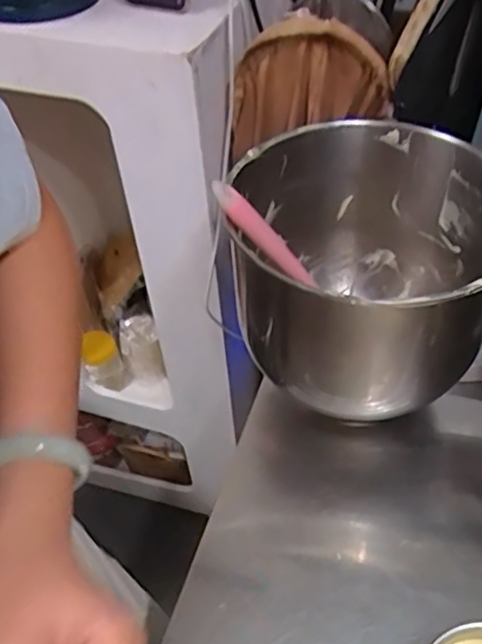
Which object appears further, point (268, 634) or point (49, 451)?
point (268, 634)

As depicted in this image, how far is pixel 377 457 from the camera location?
1.947ft

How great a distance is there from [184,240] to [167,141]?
135mm

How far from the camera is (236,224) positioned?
0.464 metres

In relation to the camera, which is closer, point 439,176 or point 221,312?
point 439,176

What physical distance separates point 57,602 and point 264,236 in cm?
29.1

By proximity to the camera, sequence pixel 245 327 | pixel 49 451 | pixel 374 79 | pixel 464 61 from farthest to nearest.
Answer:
pixel 374 79, pixel 464 61, pixel 245 327, pixel 49 451

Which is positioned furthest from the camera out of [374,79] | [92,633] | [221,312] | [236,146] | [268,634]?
[221,312]

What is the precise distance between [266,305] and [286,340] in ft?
0.109

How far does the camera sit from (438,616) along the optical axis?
45.3cm

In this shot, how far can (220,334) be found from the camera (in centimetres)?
90.8

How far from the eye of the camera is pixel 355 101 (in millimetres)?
721

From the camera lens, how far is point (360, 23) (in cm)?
71.6

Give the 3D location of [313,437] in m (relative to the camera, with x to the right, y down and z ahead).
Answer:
(0.075, 0.119, 0.633)

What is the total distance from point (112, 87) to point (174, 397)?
1.740ft

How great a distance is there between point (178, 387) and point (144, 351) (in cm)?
16.2

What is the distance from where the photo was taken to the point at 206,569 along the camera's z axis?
48.5cm

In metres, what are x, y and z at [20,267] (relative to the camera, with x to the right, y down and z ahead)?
(-0.132, -0.032, 0.394)

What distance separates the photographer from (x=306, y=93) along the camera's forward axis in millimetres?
718

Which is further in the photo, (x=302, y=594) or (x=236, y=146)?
(x=236, y=146)

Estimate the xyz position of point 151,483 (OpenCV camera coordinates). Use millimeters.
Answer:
(-190, 347, 1343)

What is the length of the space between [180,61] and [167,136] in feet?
0.280

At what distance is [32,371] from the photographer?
0.370 metres
